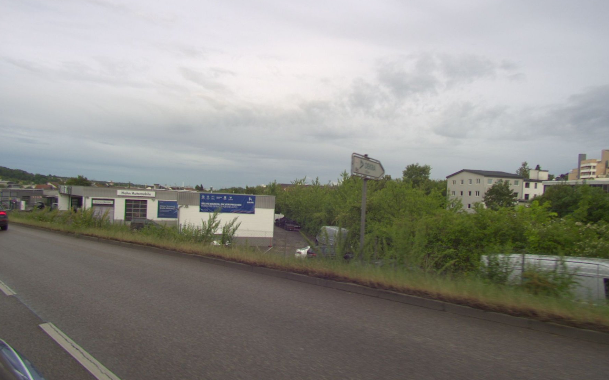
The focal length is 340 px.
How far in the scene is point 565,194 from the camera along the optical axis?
51.3 meters

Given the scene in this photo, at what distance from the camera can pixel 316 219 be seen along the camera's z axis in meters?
49.9

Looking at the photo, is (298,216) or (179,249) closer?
(179,249)

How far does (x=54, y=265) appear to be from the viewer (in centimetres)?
798

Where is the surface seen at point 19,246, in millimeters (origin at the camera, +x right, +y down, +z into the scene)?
(-10283, 1991, 12126)

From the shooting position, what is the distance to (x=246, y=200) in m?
38.0

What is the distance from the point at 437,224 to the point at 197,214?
25058mm

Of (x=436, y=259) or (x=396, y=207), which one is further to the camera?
(x=396, y=207)

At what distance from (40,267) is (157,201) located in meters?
47.0

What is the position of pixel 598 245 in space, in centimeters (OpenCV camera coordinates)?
(1099, 204, 1309)

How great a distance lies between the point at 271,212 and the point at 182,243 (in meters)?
27.4

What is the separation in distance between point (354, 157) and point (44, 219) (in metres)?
24.6

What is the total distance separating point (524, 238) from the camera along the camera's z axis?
16.1 m

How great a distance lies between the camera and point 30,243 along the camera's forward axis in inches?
512

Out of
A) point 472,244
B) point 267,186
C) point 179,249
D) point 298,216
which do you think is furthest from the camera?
point 267,186

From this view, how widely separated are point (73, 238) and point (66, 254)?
5906 millimetres

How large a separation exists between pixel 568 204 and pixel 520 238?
1728 inches

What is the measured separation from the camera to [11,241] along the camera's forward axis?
1377 centimetres

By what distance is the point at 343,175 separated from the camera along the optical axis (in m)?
43.2

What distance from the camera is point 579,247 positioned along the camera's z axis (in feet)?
44.4

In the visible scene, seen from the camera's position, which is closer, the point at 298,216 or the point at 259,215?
the point at 259,215

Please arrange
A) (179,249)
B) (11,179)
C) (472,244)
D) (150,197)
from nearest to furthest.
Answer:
(179,249), (472,244), (11,179), (150,197)

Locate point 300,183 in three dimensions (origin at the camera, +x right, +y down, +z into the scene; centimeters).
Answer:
(-88, -122, 6955)
